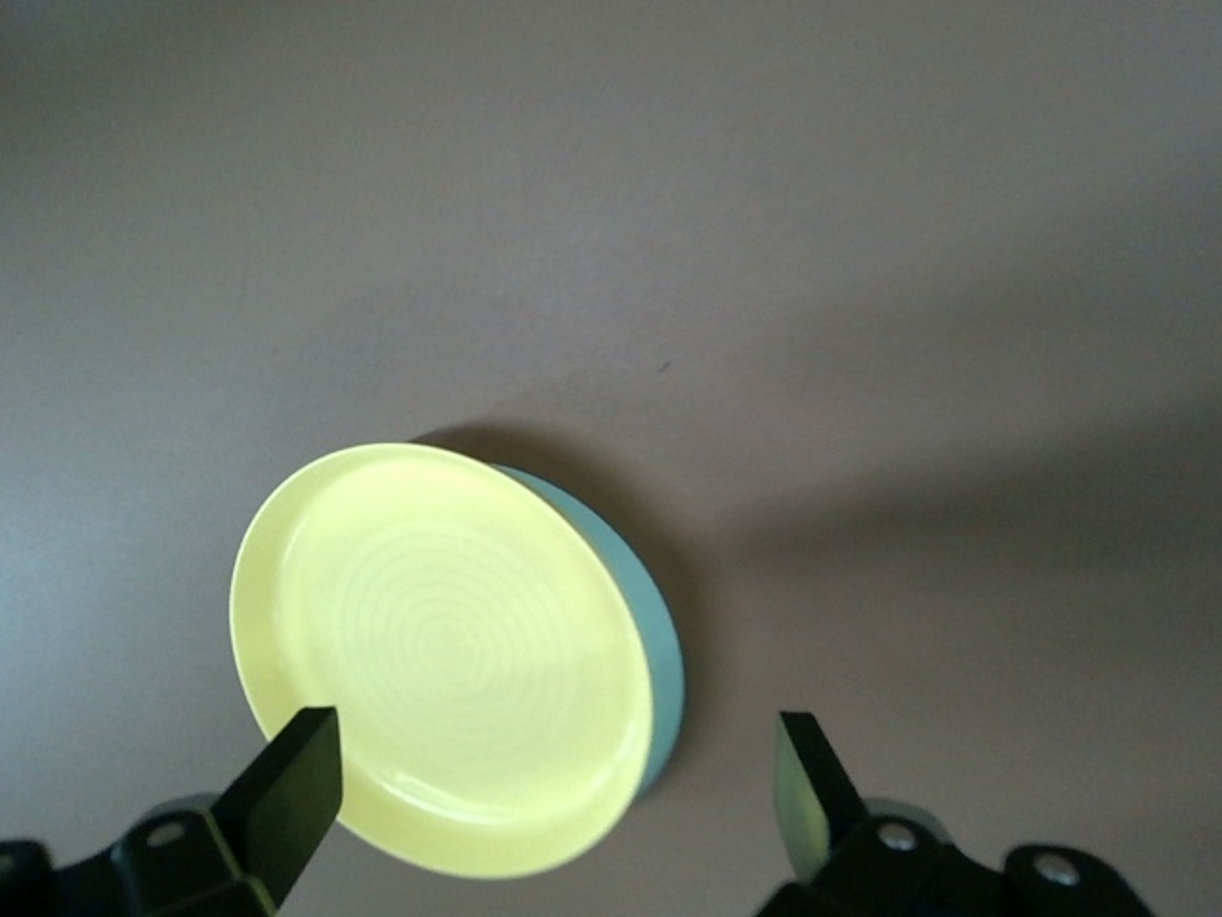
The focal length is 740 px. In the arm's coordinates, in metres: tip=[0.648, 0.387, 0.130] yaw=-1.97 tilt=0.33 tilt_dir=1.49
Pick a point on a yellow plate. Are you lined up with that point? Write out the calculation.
Yellow plate: pixel (442, 650)
Going straight down, the gripper lands at: (687, 548)
Offset right in the image ≈ -0.094 m
Offset up in the image ≈ -0.044 m
Image right, in the arm's axes = (cos(yaw), sin(yaw)) = (cos(-1.97), sin(-1.97)) = (-0.389, -0.921)
Image up, in the arm's axes = (-sin(yaw), cos(yaw)) = (0.921, -0.389)
Move = offset right * image right + offset up * image up = -0.094 * (-0.389, -0.921) + (-0.044) * (0.921, -0.389) = (-0.004, 0.104) m
Target = tip + move = (0.648, 0.387) + (-0.004, 0.104) = (0.644, 0.491) m
Distance to move = sqrt((-0.004)^2 + 0.104^2) = 0.104 m
Lined up (within 0.02 m)? 0.104 >= 0.02, so no
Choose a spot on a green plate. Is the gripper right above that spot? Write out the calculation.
Green plate: pixel (661, 646)
Going straight down, the gripper lands at: (687, 548)
Offset right in the image ≈ -0.007 m
Offset up in the image ≈ -0.035 m
Image right, in the arm's axes = (cos(yaw), sin(yaw)) = (cos(-1.97), sin(-1.97)) = (-0.389, -0.921)
Image up, in the arm's axes = (-sin(yaw), cos(yaw)) = (0.921, -0.389)
Move = offset right * image right + offset up * image up = -0.007 * (-0.389, -0.921) + (-0.035) * (0.921, -0.389) = (-0.030, 0.020) m
Target = tip + move = (0.648, 0.387) + (-0.030, 0.020) = (0.618, 0.407) m
Distance to move = sqrt((-0.030)^2 + 0.020^2) = 0.036 m
Lined up (within 0.02 m)? 0.036 >= 0.02, so no
